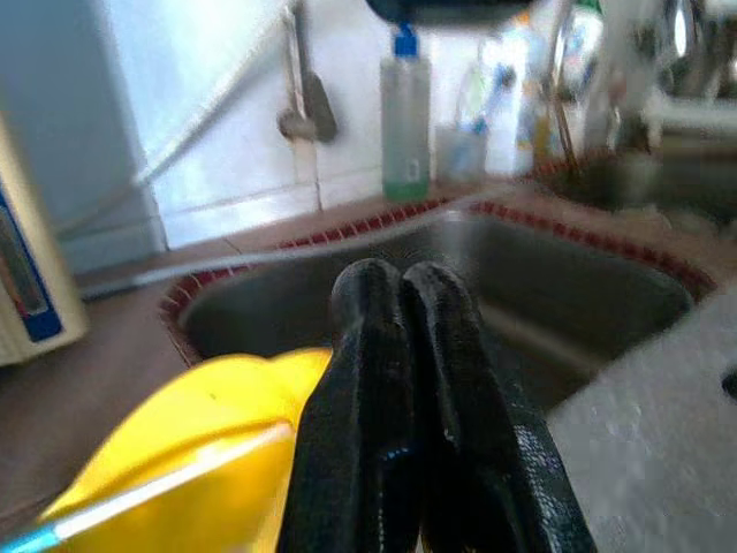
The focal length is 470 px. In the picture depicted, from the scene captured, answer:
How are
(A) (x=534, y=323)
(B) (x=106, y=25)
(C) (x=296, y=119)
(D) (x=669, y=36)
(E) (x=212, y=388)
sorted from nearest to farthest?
(E) (x=212, y=388) < (B) (x=106, y=25) < (C) (x=296, y=119) < (A) (x=534, y=323) < (D) (x=669, y=36)

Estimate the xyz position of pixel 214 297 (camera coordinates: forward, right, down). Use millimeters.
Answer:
(436, -147, 20)

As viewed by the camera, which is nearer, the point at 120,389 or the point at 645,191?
the point at 120,389

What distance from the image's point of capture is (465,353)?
70mm

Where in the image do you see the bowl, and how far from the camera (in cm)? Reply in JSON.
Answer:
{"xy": [196, 444], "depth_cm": 18.4}

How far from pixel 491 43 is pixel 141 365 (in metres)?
0.576

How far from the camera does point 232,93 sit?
0.476 meters

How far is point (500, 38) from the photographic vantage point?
632 mm

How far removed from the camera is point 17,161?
26.4 centimetres

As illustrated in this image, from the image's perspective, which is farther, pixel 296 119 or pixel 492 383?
pixel 296 119

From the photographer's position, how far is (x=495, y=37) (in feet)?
2.077

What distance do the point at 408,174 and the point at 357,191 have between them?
74mm

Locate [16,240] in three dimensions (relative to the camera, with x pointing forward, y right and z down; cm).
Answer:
(26.8, -20.5, -2.1)

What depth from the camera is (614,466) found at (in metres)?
0.197

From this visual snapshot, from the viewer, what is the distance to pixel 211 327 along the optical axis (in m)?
0.433

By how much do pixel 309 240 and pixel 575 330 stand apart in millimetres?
322

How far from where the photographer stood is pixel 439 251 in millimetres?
604

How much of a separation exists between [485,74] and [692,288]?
375 mm
